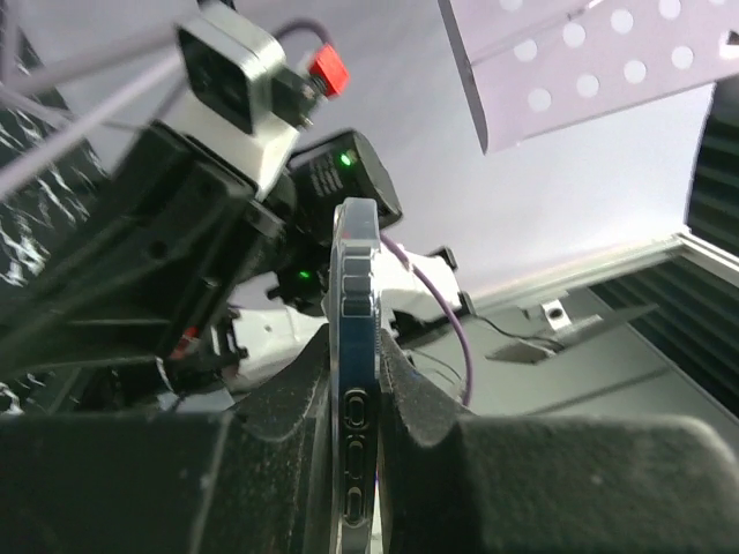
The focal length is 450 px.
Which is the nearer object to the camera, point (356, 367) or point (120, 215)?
point (356, 367)

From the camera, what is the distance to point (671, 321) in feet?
10.17

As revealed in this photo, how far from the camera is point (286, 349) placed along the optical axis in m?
0.50

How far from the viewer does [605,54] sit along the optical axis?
374mm

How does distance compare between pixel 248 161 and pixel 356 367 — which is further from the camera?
pixel 248 161

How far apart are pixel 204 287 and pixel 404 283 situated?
0.842 ft

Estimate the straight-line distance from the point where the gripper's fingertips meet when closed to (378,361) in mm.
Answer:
52

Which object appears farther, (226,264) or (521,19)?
(521,19)

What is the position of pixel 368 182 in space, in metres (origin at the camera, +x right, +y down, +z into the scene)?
(0.005, -0.056, 0.259)

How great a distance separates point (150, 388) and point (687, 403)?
335.7 cm

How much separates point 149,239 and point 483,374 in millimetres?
3352

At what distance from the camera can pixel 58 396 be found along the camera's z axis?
16.69 inches

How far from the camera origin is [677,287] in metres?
2.99

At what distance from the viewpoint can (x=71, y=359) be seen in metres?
0.18

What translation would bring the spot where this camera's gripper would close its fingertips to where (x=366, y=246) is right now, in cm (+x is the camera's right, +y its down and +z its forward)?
(0.3, -2.6, -4.6)

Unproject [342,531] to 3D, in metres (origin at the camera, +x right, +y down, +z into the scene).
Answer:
(-0.004, 0.059, 0.105)

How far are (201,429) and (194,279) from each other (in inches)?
7.22

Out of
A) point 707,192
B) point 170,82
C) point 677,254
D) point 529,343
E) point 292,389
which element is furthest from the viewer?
point 707,192

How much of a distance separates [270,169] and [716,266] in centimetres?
89.5

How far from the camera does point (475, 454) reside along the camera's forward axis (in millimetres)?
33

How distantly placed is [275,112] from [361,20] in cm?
50.0

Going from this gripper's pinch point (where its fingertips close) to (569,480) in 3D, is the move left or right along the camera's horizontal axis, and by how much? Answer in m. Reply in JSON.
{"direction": "right", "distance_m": 0.016}

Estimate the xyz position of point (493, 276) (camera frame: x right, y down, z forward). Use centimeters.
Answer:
(26.0, -0.8, 88.6)

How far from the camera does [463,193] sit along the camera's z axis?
2.548 ft

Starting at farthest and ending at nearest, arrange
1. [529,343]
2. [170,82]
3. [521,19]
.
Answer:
1. [529,343]
2. [170,82]
3. [521,19]

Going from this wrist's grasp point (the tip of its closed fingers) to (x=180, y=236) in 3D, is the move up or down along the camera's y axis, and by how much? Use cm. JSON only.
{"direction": "up", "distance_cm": 3.7}

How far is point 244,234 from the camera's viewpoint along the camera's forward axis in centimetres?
20.8
